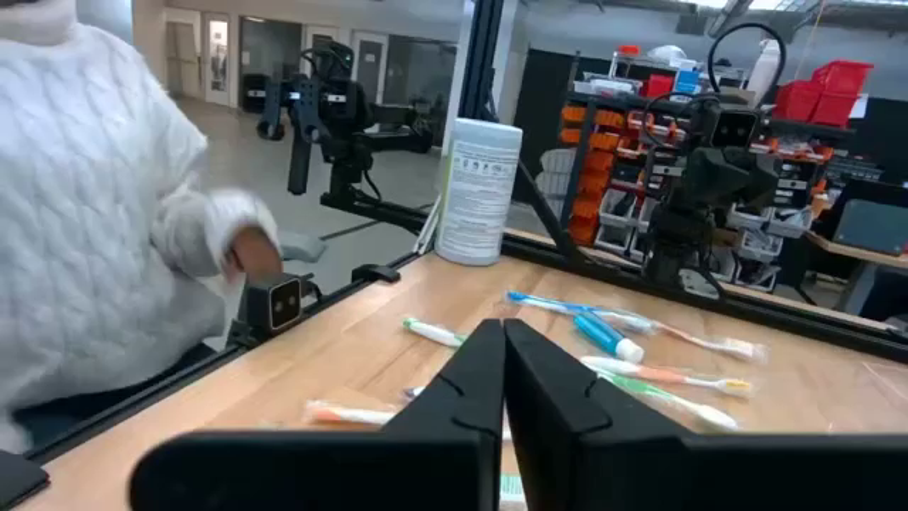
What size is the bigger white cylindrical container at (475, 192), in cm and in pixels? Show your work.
Physical span ~ 18.8 cm
Opposite edges: (463, 264), (489, 122)
Span in the image = sqrt((489 - 463)**2 + (264 - 122)**2) = 144 px
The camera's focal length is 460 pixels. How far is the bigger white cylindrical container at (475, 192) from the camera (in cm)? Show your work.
Distance = focal length * physical span / span in the image = 460 * 18.8 / 144 = 60.1 cm
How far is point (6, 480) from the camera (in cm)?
23.5
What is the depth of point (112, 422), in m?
0.286
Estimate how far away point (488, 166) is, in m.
0.577
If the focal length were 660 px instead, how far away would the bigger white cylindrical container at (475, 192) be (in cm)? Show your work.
Distance = focal length * physical span / span in the image = 660 * 18.8 / 144 = 86.2 cm
